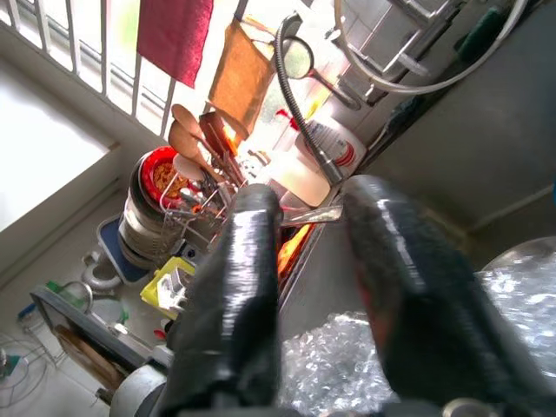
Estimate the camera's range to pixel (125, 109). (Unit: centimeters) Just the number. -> 96.7
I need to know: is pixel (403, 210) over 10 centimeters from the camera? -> no
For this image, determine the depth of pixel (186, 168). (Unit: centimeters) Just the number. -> 78.2
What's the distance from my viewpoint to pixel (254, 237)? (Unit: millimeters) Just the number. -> 66
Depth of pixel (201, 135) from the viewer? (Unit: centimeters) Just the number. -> 80.9
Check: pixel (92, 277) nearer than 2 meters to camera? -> yes
